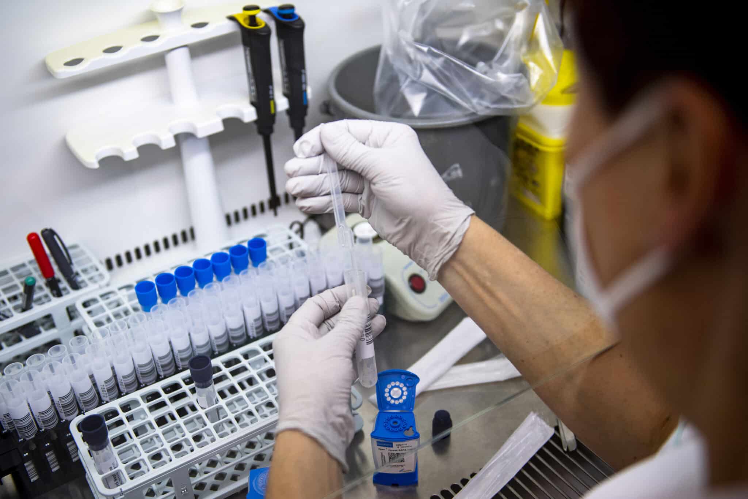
(1) Depth to the white latex glove at (322,366), please. A rough figure will do. Reply in plain English.
Solution: 85 centimeters, roughly.
(2) camera to the red marker pen at (43,263) distance pls
A rough figure will do. Reply in plain English.
Solution: Depth: 108 centimeters.
(3) Can you tell me whether the clear sample tube at (100,448) or the point at (659,171) is closer to the camera? Reply in plain English.
Solution: Going with the point at (659,171).
(4) How much extra depth does the point at (569,334) have over the point at (595,42)? A rough figure will do. Reply in plain English.
Solution: Roughly 31 centimeters farther from the camera.
